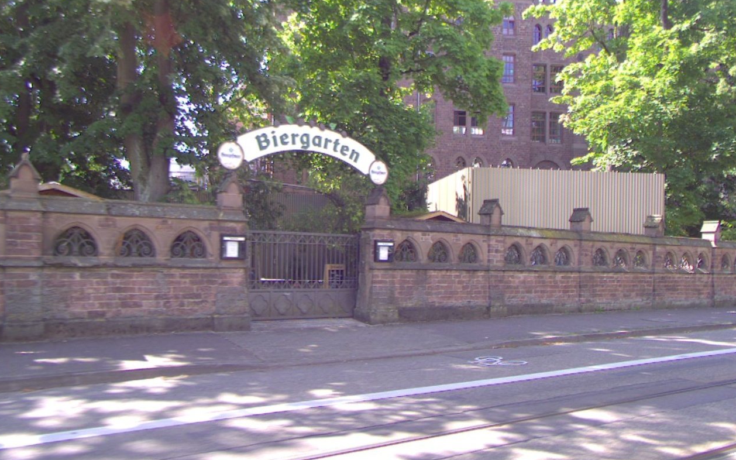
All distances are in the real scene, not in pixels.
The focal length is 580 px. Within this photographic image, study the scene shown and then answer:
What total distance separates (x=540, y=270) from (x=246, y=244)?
843cm

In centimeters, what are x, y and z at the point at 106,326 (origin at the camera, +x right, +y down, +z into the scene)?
(-449, 158, 951)

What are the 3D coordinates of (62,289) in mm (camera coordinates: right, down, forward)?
(-5044, 939, 9136)

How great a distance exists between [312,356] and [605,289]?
1159 cm

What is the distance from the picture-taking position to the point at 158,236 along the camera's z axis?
1013 centimetres

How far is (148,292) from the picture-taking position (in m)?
9.97

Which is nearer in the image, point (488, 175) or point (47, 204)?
point (47, 204)

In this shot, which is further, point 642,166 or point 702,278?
point 642,166

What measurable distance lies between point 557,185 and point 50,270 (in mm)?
17180

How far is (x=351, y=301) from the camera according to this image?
1307 cm

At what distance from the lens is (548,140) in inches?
1751

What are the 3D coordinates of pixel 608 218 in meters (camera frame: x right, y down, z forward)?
(8.64, -0.39, 21.55)

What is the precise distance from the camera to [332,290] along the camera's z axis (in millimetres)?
12888

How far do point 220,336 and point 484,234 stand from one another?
7.54 metres

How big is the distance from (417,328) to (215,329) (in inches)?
162

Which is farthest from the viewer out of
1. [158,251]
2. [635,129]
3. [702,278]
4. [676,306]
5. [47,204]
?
[635,129]

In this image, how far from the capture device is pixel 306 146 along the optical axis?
1198cm

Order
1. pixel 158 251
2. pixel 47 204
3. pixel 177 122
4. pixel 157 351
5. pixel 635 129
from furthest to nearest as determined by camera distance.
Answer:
1. pixel 635 129
2. pixel 177 122
3. pixel 158 251
4. pixel 47 204
5. pixel 157 351

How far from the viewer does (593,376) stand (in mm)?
7644

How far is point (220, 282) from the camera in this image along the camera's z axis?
419 inches

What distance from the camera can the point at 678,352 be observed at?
9.87 meters

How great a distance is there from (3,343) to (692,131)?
24215mm

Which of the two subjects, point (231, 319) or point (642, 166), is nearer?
point (231, 319)
